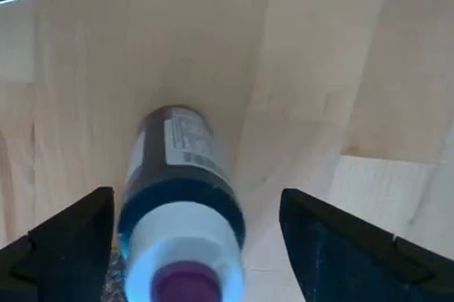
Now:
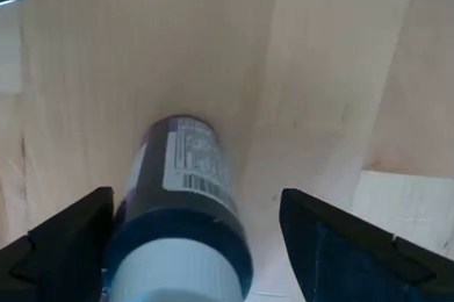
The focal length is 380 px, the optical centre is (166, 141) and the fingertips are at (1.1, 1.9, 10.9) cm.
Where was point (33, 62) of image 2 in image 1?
[45, 53]
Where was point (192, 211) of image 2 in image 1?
[193, 180]
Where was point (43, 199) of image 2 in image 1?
[51, 182]
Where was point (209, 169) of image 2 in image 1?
[204, 148]
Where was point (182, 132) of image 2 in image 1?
[177, 120]
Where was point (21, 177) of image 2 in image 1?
[30, 162]
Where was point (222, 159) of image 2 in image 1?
[214, 142]
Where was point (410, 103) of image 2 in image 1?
[382, 95]
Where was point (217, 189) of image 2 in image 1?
[213, 165]
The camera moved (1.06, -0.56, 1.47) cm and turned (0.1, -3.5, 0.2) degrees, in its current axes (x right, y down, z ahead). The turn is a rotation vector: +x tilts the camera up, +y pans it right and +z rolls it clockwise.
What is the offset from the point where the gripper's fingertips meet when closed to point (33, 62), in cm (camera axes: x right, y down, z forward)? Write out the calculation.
In image 1: (45, 53)
Lens distortion: small
Without the rotation = (45, 53) rotated by (-0.1, 3.5, -0.2) degrees = (70, 56)
Parallax in x = 70 - 33 = 37 px
Pixels from centre = 70 - 166 = -96 px
Depth = (focal length * move right - pixels from centre * move ahead) / parallax = (380 * 1.06 - (-96) * 1.47) / 37 = (402.8 - (-141.12)) / 37 = 543.92 / 37 = 14.7 cm
Right of the camera = (x - centre x) * depth / focal length = (33 - 166) * 14.7 / 380 = -5.1 cm
Down from the camera = (y - centre y) * depth / focal length = (62 - 141) * 14.7 / 380 = -3.1 cm
Offset = (right, down, depth) - fingertips = (-5.1, -3.1, 14.7) - (1.1, 1.9, 10.9) = (-6.2, -5.0, 3.8) cm
Would closing now pinch that exact spot? no
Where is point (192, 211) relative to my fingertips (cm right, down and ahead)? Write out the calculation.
In image 1: (193, 180)
Lens distortion: small
Without the rotation = (193, 180) rotated by (-0.1, 3.5, -0.2) degrees = (217, 181)
Parallax in y = 181 - 211 = -30 px
Pixels from centre = 181 - 141 = 40 px
Depth = (focal length * move down - pixels from centre * move ahead) / parallax = (380 * (-0.56) - 40 * 1.47) / (-30) = (-212.8 - 58.8) / (-30) = -271.6 / (-30) = 9.1 cm
Right of the camera = (x - centre x) * depth / focal length = (192 - 166) * 9.1 / 380 = 0.6 cm
Down from the camera = (y - centre y) * depth / focal length = (211 - 141) * 9.1 / 380 = 1.7 cm
Offset = (right, down, depth) - fingertips = (0.6, 1.7, 9.1) - (1.1, 1.9, 10.9) = (-0.5, -0.2, -1.8) cm
Would closing now pinch that exact spot? yes
